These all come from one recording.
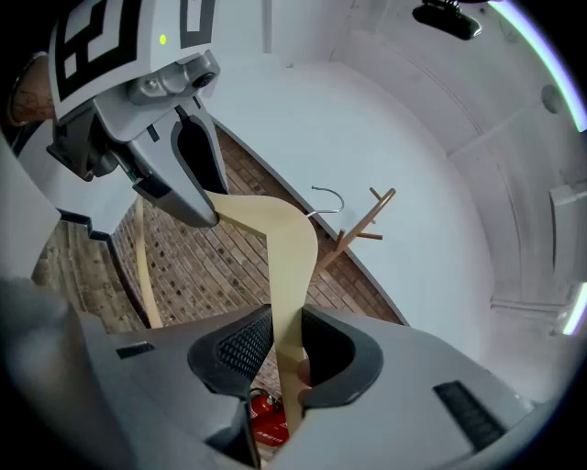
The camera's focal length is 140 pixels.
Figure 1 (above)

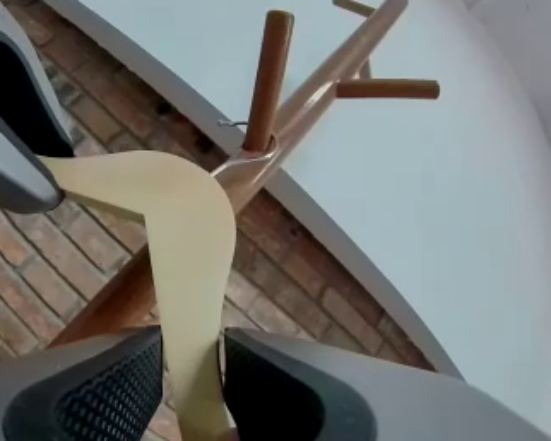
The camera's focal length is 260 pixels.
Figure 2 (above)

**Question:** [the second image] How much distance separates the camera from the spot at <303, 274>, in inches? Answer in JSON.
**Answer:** {"value_in": 20.3}

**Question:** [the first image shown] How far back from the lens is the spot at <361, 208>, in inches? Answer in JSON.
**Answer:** {"value_in": 26.5}

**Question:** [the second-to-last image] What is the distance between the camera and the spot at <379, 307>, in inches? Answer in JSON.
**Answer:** {"value_in": 28.9}

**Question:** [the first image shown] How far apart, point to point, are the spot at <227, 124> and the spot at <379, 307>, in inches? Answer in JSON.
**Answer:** {"value_in": 59.8}

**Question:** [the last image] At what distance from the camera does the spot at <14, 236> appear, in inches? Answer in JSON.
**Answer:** {"value_in": 12.1}

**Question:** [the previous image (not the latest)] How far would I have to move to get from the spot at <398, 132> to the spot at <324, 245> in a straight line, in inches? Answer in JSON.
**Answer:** {"value_in": 41.7}

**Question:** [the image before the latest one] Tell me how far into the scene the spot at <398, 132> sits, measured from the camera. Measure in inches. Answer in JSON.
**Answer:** {"value_in": 30.4}

